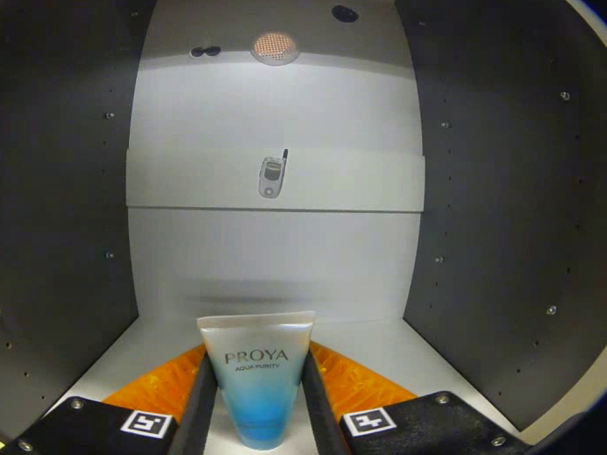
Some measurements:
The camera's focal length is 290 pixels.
Q: Depth to the cabinet at [46, 202], please.
A) 0.221 m B) 0.140 m
A: B)
Q: Depth to the tube at [258, 378], please.
A) 0.464 m B) 0.186 m C) 0.294 m D) 0.117 m
A: D)
Q: Depth to point [369, 132], please.
A) 0.295 m B) 0.140 m C) 0.066 m D) 0.031 m
A: A)
Q: Depth to point [291, 39], please.
A) 0.271 m B) 0.479 m C) 0.848 m
A: A)
Q: Depth to point [213, 368], please.
A) 0.233 m B) 0.120 m C) 0.873 m D) 0.451 m
A: B)
Q: Depth to point [482, 177], please.
A) 0.431 m B) 0.051 m C) 0.211 m D) 0.103 m
A: C)
Q: Find the distance between point [382, 131] and the camera.
A) 0.107 m B) 0.296 m C) 0.493 m D) 0.178 m
A: B)
Q: Work out how far the cabinet at [46, 202] is from the tube at [258, 378].
A) 0.385 m B) 0.190 m
A: B)
